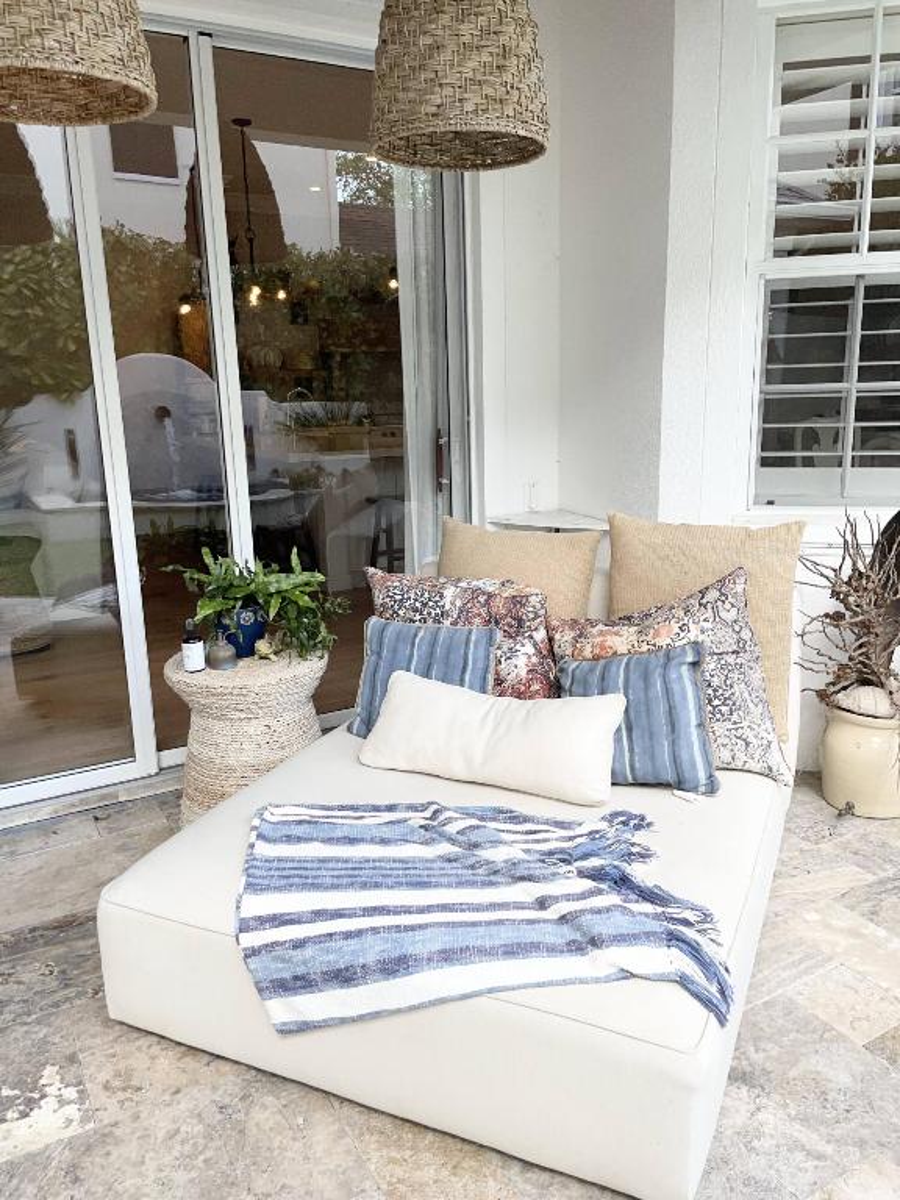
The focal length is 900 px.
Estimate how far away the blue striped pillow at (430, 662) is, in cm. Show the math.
Endpoints: (359, 680), (492, 680)
Actual span ≈ 38.0 cm
Span in the image = 492 − 359 = 133 px
Distance from the camera = focal length × actual span / span in the image = 900 × 38.0 / 133 = 257.1 cm
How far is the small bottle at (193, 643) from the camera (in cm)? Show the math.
Endpoints: (191, 619), (195, 673)
Actual span ≈ 16.1 cm
Span in the image = √((195 − 191)² + (673 − 619)²) = 54 px
Distance from the camera = focal length × actual span / span in the image = 900 × 16.1 / 54 = 268.3 cm
